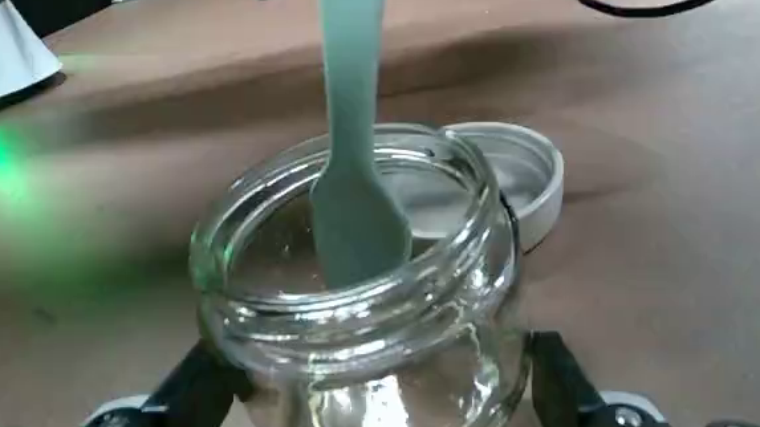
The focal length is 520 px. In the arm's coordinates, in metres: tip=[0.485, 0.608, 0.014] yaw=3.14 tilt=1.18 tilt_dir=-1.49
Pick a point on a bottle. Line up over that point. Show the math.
Bottle: pixel (362, 344)
Where the gripper would land: (387, 339)
Offset right in the picture ~ 0.004 m
Offset up in the picture ~ -0.032 m
Picture right, in the arm's axes = (cos(yaw), sin(yaw)) = (cos(3.14), sin(3.14)) = (-1.000, 0.002)
Picture up, in the arm's axes = (-sin(yaw), cos(yaw)) = (-0.002, -1.000)
Move = offset right * picture right + offset up * picture up = 0.004 * (-1.000, 0.002) + (-0.032) * (-0.002, -1.000) = (-0.004, 0.032) m
Goal = tip + move = (0.485, 0.608) + (-0.004, 0.032) = (0.481, 0.640) m
Length of the move = sqrt((-0.004)**2 + 0.032**2) = 0.032 m
Lined up before moving (within 0.02 m)? 0.032 >= 0.02, so no
